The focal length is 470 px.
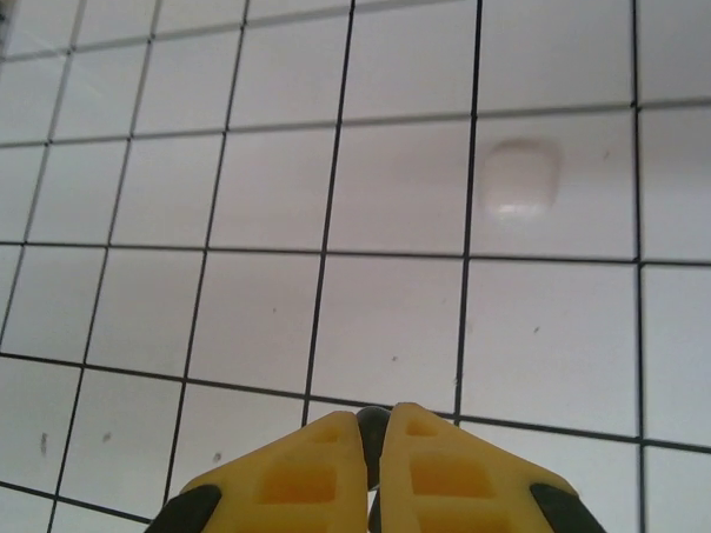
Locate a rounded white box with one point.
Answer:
(522, 175)

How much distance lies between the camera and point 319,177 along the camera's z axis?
34.7cm

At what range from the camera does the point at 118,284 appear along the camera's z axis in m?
0.39

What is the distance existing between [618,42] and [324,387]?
11.75 inches

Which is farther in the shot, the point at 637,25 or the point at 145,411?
the point at 145,411

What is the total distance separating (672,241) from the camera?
0.869ft

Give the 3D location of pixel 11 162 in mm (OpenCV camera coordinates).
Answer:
(-340, -102, 459)

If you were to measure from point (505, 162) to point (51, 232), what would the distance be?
0.40 meters

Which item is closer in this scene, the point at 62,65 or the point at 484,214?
the point at 484,214

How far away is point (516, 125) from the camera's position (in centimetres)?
30.8

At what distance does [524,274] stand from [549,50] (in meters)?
0.16

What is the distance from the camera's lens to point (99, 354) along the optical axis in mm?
376

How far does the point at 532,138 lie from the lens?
11.92 inches

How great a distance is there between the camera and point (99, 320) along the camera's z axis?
0.38 metres

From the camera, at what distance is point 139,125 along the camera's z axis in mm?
416

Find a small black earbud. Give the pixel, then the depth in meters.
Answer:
(373, 427), 0.082 meters

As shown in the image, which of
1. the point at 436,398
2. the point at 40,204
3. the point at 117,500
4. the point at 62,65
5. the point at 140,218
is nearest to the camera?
the point at 436,398

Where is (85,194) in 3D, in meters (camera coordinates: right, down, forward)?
(-0.243, -0.065, 0.419)

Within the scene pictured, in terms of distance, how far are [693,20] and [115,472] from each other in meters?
0.50
